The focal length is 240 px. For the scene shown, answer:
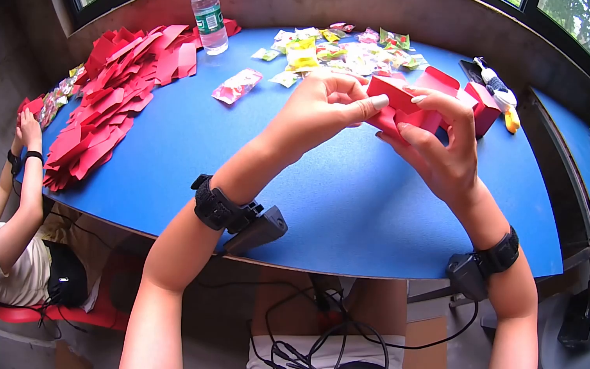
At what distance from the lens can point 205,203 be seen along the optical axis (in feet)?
0.679

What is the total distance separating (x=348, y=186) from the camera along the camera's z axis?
0.310m

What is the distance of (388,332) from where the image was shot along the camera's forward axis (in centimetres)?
45.1

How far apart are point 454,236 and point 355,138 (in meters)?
0.201

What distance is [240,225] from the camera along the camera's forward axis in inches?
9.37

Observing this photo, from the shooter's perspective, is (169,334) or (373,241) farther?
(373,241)

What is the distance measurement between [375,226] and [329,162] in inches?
4.27

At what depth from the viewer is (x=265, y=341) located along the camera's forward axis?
0.460 metres

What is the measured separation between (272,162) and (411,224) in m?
0.196

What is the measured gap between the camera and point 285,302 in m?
0.506

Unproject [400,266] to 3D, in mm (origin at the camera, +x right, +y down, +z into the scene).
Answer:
(124, 97, 254)

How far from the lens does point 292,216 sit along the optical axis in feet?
0.964

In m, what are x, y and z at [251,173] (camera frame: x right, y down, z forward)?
(-0.036, -0.009, 0.202)

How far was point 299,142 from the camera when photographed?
0.195 metres

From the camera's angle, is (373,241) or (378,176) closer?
(373,241)

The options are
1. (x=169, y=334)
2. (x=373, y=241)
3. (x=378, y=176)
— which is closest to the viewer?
(x=169, y=334)

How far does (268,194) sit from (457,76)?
51.5cm

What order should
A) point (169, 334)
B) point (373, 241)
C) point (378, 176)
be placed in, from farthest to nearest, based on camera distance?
point (378, 176), point (373, 241), point (169, 334)

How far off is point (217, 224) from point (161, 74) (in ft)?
1.502

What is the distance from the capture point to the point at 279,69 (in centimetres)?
45.5

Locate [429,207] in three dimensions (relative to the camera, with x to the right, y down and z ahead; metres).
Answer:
(0.179, 0.031, 0.287)

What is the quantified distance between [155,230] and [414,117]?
0.344 meters
